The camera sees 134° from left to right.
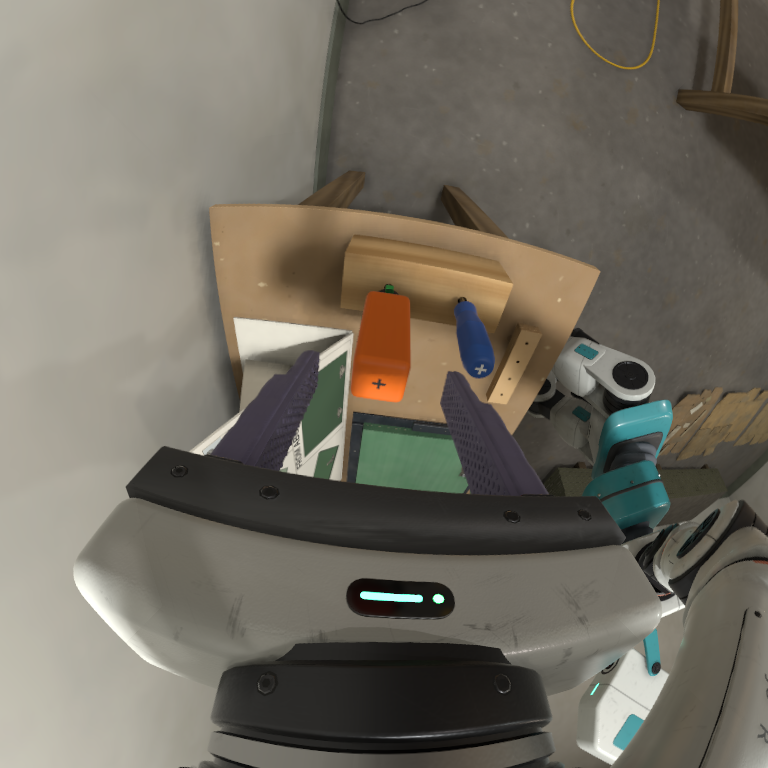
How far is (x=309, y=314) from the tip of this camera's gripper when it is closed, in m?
0.295

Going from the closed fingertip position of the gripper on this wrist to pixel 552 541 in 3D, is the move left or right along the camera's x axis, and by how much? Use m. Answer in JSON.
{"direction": "right", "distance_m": 0.042}

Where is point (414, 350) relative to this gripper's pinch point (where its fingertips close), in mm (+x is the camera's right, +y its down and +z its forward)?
(48, -48, 291)

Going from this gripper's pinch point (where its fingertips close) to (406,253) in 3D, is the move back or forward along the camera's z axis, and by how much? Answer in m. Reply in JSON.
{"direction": "forward", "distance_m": 0.143}

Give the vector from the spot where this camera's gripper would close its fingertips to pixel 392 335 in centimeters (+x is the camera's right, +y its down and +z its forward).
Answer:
(0.8, -3.4, 4.5)

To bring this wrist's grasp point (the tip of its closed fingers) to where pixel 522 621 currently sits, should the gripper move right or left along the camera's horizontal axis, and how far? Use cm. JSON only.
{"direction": "right", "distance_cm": 2.6}

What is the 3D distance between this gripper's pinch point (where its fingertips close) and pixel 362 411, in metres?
0.398

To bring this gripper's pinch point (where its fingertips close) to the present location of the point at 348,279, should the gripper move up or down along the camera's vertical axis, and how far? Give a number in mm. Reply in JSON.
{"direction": "up", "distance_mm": 113}

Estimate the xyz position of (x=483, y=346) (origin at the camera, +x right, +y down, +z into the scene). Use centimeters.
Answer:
(8.4, -3.2, 26.7)

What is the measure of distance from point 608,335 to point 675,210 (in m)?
0.719

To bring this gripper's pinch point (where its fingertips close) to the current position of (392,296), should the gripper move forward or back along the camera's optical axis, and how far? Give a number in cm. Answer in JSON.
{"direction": "forward", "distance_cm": 9.2}

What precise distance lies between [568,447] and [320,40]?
2451mm

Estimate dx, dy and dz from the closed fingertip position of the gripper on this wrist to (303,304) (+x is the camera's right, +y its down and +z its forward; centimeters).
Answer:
(-11.5, -11.1, 24.5)

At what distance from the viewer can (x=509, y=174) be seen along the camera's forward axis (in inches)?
37.19

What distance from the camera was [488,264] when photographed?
0.373m

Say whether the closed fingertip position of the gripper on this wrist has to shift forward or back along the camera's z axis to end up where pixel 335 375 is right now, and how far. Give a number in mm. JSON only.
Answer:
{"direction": "forward", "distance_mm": 284}

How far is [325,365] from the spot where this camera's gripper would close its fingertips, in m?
0.258

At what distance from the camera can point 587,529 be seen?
69 millimetres

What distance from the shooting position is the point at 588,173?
88.2 cm

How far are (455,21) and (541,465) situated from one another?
251.5 centimetres
